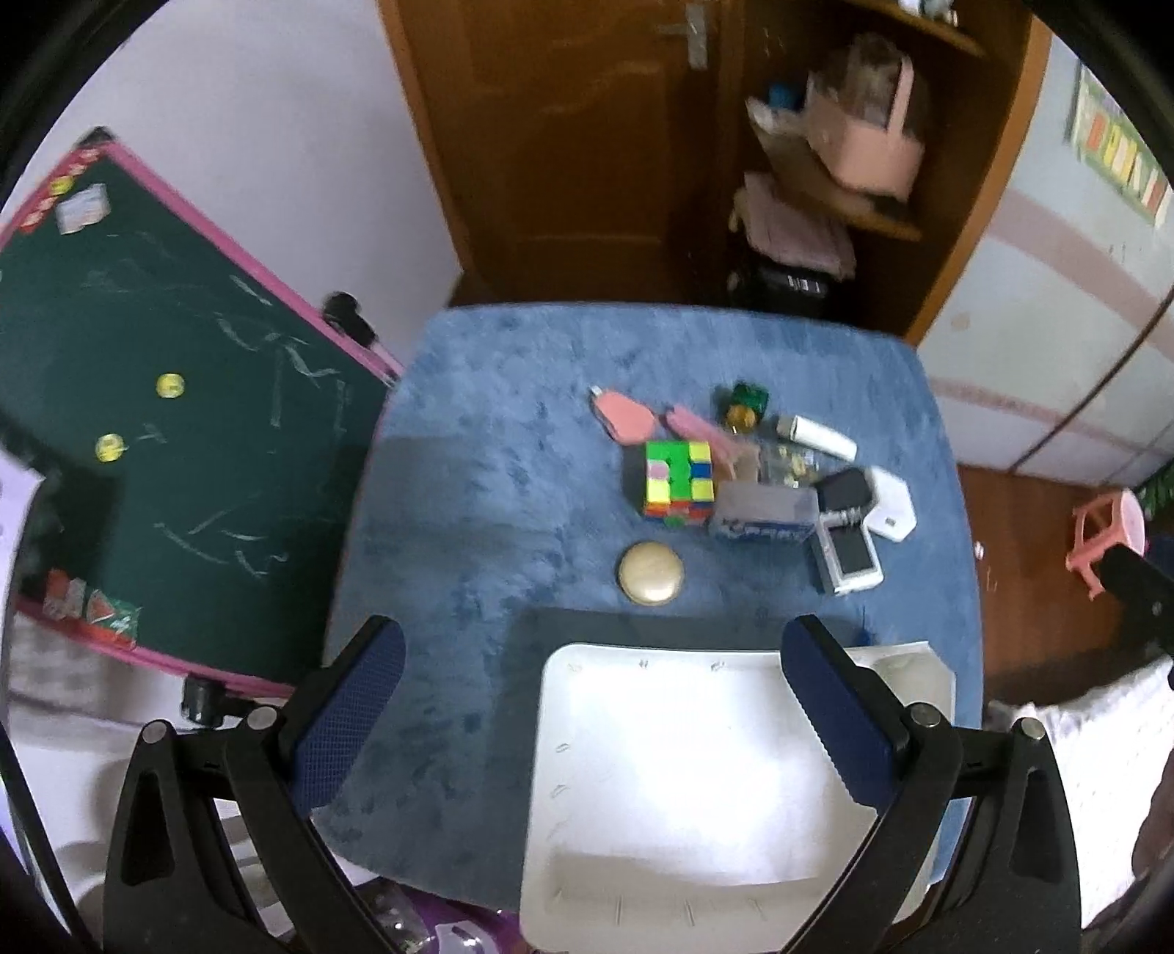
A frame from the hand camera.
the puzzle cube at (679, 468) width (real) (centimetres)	5.5
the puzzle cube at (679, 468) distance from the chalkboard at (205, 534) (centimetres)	50.7
